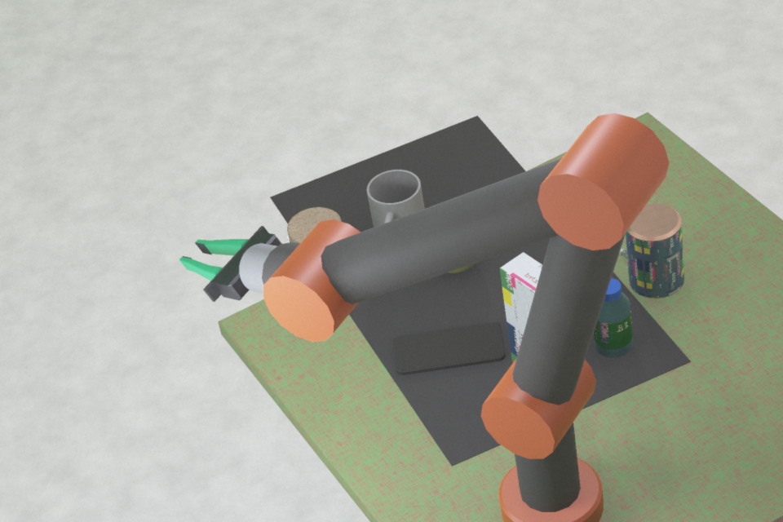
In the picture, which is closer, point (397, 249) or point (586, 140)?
point (586, 140)

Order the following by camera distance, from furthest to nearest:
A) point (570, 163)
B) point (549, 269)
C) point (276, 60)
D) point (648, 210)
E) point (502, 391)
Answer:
1. point (276, 60)
2. point (648, 210)
3. point (502, 391)
4. point (549, 269)
5. point (570, 163)

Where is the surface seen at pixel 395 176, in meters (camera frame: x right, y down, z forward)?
(0.006, -0.118, 2.720)

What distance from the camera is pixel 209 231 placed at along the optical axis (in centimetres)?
398.7

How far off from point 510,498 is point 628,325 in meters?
0.311

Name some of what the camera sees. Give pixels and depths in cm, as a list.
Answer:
- can (656, 252): 253.5 cm

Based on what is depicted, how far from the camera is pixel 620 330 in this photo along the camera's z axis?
98.11 inches

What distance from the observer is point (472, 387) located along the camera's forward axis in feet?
8.259

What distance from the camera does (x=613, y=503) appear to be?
2341 mm

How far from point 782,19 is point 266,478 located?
162.4 cm

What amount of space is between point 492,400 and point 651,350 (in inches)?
16.04

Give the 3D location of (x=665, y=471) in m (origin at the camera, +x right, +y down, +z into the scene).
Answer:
(0.332, 0.255, 2.368)

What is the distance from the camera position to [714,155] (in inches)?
155.42

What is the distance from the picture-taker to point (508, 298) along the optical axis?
245.4cm

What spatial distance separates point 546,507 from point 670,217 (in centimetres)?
46.5

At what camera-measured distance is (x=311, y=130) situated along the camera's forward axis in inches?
165.03

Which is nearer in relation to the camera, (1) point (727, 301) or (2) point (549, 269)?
(2) point (549, 269)

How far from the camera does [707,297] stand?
2.583m
